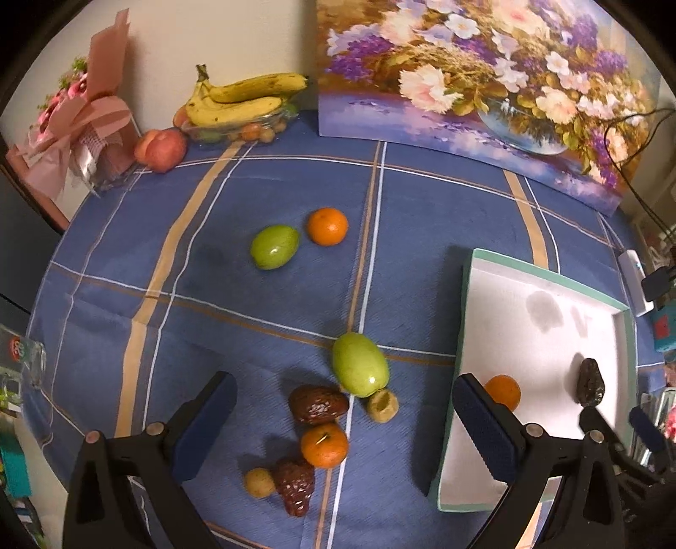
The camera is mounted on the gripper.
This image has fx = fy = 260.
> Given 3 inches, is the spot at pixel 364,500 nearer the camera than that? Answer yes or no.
no
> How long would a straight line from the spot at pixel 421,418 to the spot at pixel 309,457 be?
approx 3.8 inches
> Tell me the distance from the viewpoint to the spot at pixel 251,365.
Maybe 8.2 inches.
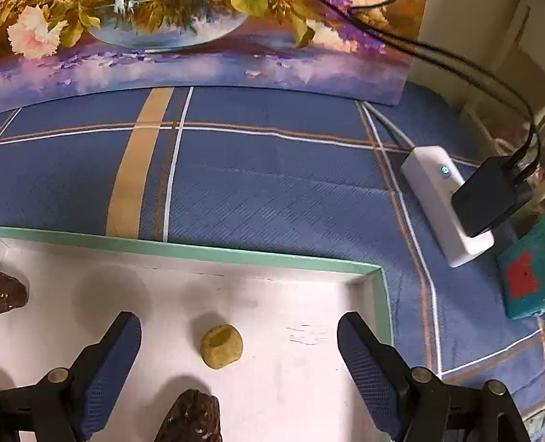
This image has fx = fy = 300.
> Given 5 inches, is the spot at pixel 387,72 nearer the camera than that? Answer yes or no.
no
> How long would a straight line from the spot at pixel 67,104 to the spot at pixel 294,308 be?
approx 12.9 inches
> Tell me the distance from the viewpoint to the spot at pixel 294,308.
Maybe 7.4 inches.
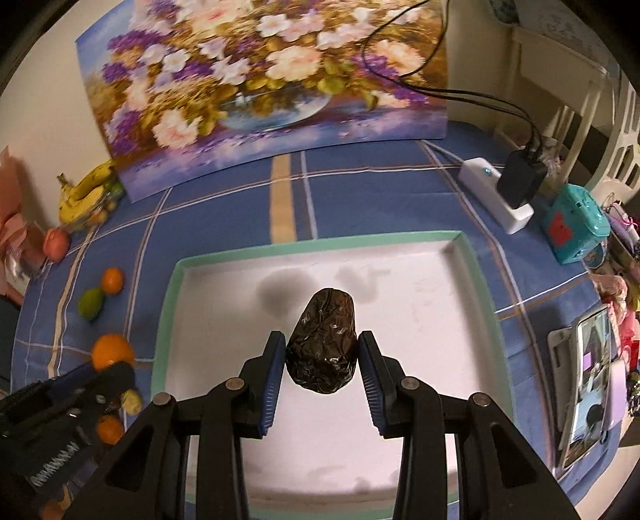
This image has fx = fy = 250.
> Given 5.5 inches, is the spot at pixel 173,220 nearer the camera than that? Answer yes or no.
no
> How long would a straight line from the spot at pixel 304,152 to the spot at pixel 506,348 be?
approx 14.6 inches
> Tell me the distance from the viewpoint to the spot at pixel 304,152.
Maybe 13.7 inches.
